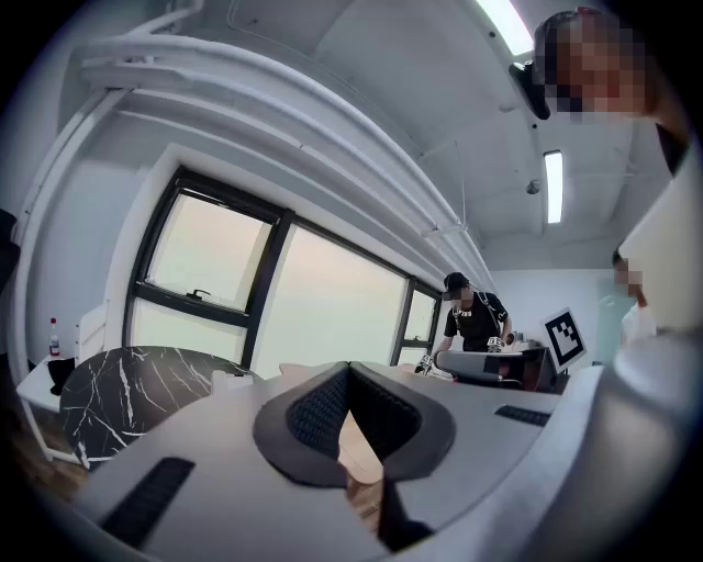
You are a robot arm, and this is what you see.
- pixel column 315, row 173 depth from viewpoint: 105 centimeters
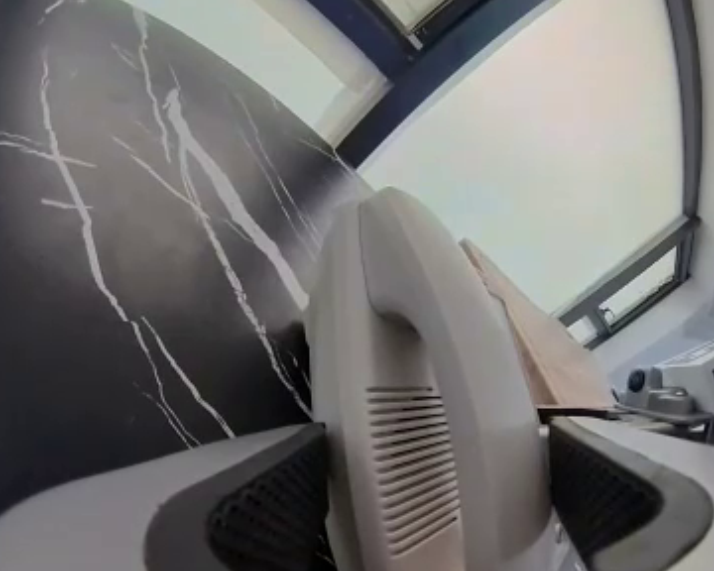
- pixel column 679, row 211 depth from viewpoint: 103 centimeters
